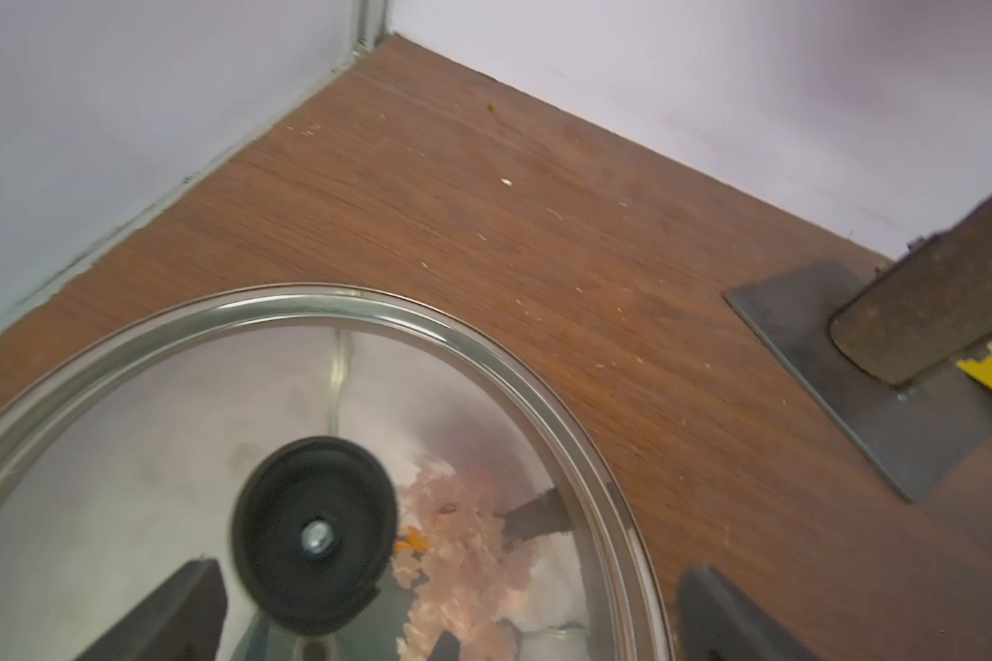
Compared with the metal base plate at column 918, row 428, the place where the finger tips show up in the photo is lower.
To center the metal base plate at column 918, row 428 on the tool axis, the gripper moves 32.1 cm right and 14.1 cm down.
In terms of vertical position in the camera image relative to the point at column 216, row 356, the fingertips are further down.
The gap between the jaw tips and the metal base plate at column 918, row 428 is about 39.7 cm.
